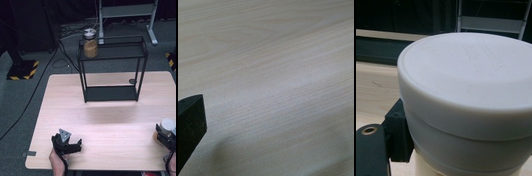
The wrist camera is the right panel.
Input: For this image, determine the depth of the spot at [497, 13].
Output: 181cm
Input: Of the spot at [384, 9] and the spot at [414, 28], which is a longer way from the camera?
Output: the spot at [414, 28]
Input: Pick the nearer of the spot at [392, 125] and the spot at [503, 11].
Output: the spot at [392, 125]
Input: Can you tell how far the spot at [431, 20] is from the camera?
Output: 219cm
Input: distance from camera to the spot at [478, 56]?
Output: 6cm
